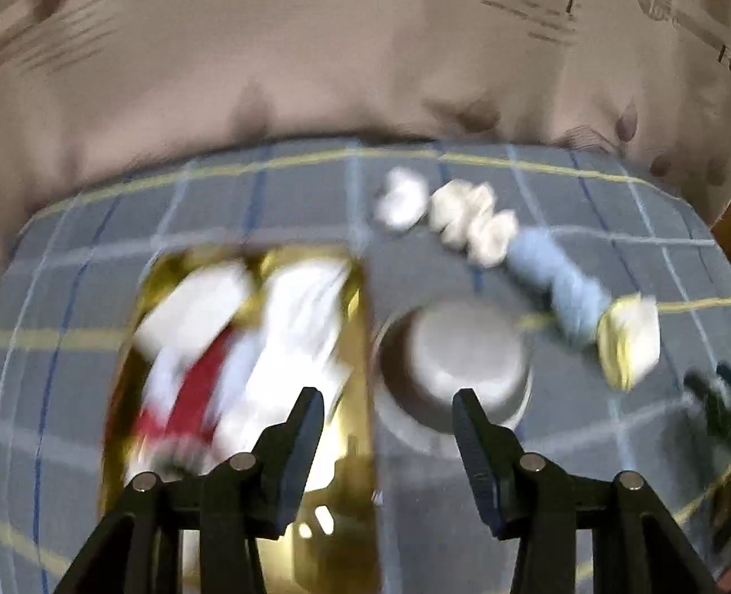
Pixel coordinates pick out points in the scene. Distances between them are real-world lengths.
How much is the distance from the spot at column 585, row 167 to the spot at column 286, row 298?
44.6 cm
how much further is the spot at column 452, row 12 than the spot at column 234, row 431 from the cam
8.3 cm
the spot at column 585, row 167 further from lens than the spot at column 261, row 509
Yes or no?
yes
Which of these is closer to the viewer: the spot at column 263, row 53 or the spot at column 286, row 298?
the spot at column 286, row 298
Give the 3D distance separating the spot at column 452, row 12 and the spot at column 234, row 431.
43.4 cm
